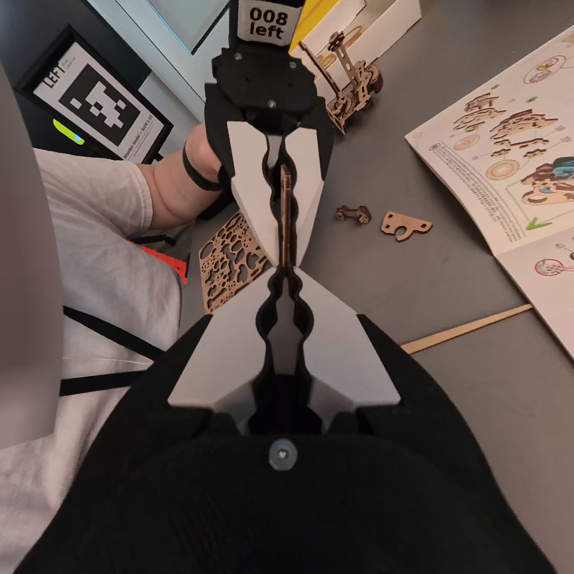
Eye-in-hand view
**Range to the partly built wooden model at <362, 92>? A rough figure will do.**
Around 10 inches.

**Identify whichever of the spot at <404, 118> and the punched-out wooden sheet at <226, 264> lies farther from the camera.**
The more distant is the punched-out wooden sheet at <226, 264>.

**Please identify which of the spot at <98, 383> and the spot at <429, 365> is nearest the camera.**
The closer one is the spot at <429, 365>.

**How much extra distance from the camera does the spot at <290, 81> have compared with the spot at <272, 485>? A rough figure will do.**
About 5 inches.

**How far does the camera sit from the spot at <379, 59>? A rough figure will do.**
Approximately 12 inches.

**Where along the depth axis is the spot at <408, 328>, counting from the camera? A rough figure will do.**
Estimated at 6 inches.

